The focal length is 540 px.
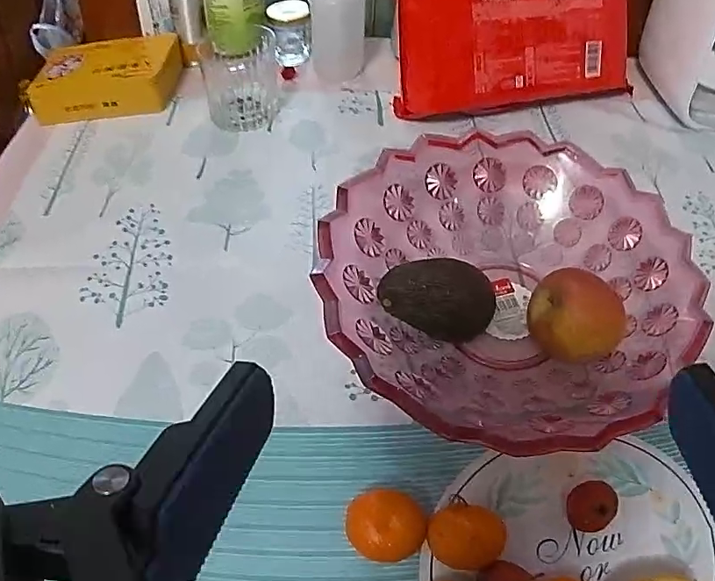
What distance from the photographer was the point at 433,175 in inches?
16.81

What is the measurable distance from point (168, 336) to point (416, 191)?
226 mm

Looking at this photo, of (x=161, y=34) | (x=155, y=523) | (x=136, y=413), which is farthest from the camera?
(x=161, y=34)

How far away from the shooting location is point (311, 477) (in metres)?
0.336

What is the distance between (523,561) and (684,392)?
250 millimetres

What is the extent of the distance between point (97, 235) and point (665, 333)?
476mm

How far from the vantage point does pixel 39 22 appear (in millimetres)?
1424

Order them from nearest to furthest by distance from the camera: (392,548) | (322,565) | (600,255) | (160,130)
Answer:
1. (392,548)
2. (322,565)
3. (600,255)
4. (160,130)

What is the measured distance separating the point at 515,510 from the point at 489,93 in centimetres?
40.1

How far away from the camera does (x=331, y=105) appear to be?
0.565m

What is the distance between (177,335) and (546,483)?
0.284 m

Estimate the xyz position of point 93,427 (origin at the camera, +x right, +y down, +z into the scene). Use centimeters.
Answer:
(-19.5, 10.3, 35.3)

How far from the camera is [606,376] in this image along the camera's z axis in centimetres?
33.8

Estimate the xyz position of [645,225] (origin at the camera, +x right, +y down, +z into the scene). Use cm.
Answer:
(22.7, -4.9, 38.2)

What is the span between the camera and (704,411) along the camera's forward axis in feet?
0.282

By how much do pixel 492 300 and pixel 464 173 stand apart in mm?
124

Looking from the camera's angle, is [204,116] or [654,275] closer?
[654,275]

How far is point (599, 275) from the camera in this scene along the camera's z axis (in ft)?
1.310

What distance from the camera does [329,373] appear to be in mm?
380

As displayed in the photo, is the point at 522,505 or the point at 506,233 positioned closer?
the point at 522,505

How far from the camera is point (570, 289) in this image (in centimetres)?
34.0

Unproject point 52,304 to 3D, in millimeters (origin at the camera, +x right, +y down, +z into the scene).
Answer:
(-266, 19, 414)

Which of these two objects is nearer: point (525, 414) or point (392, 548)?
point (392, 548)
